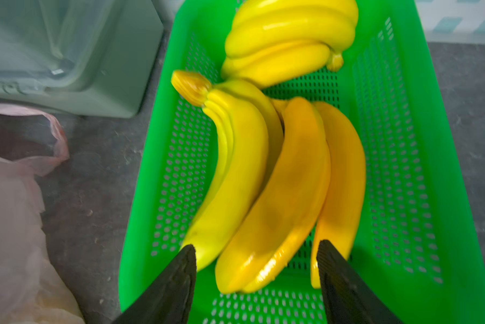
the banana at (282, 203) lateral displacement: right 2.2 cm
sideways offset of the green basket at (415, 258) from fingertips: right 13.7 cm
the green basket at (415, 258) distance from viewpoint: 15.5 cm
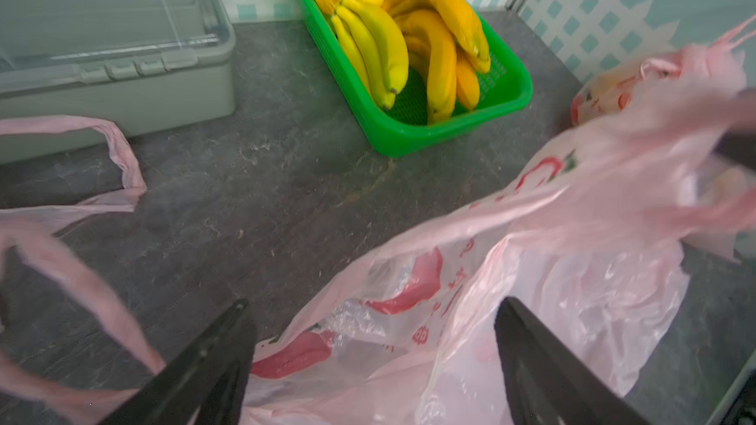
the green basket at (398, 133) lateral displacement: right 2.4 cm
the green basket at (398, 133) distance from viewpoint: 30.0 cm
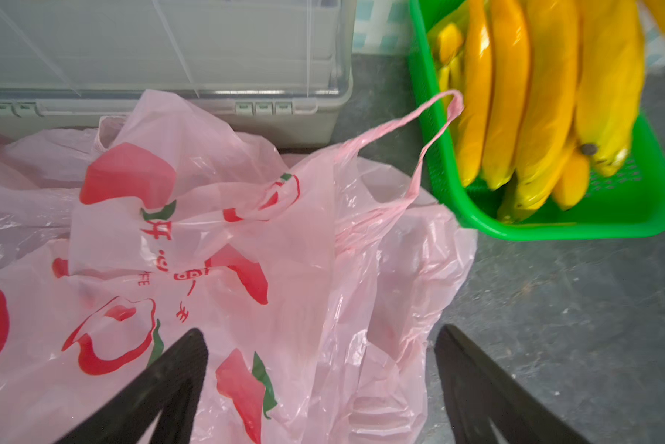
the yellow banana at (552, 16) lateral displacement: right 22.4 cm
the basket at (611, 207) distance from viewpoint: 31.2 cm
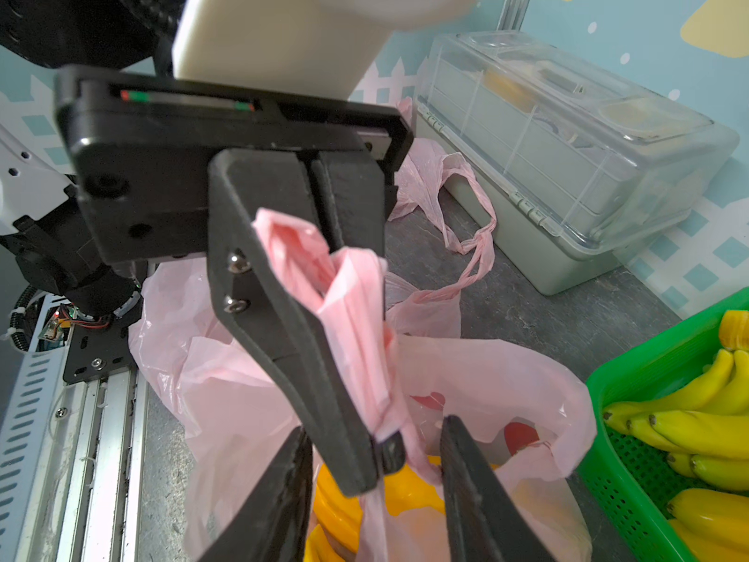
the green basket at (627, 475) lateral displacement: right 19.7 cm
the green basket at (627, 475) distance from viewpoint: 24.4 cm
